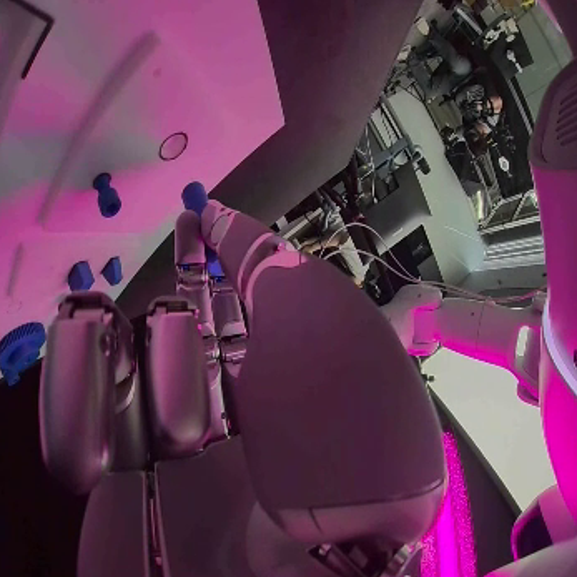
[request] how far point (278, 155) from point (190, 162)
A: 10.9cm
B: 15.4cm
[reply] B
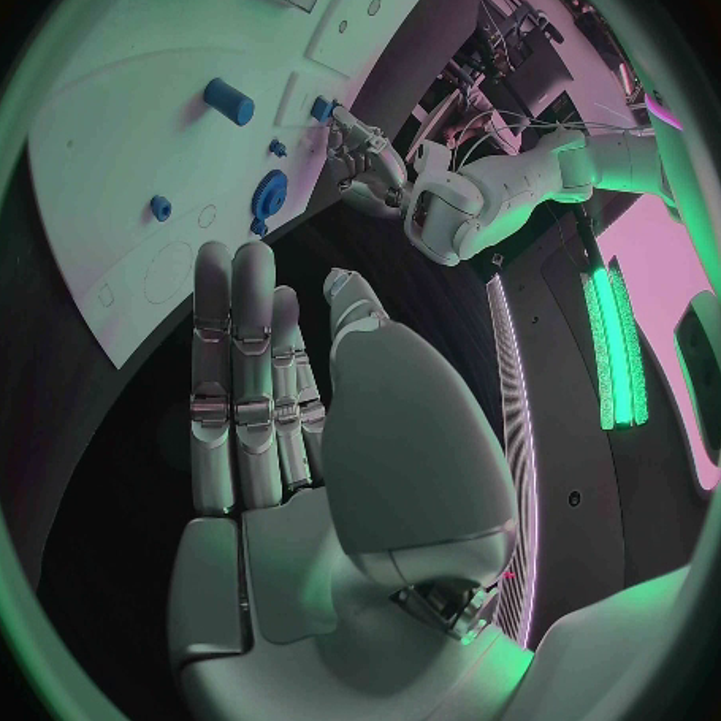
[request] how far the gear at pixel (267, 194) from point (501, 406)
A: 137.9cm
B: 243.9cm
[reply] B
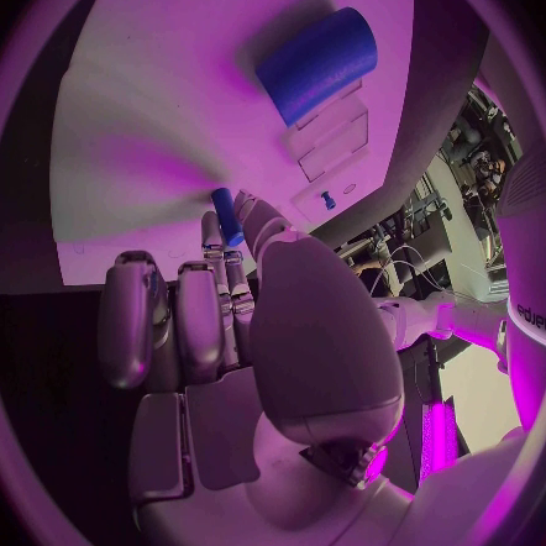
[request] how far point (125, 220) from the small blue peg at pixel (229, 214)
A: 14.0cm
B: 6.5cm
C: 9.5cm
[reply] C
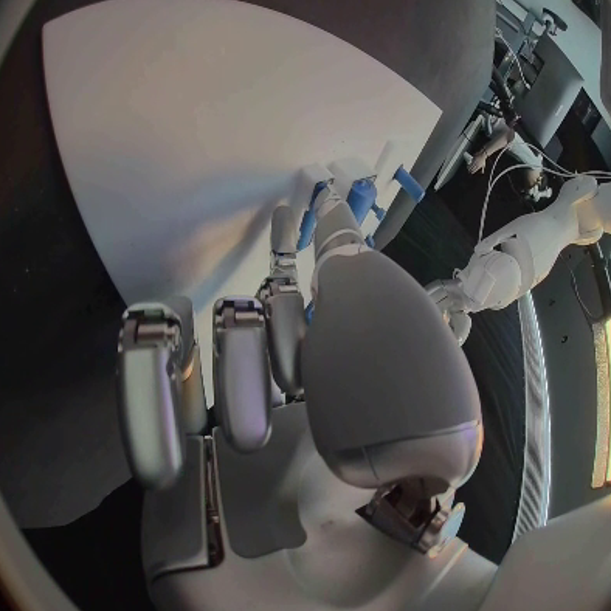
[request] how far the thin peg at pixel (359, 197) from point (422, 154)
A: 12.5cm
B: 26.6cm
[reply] B
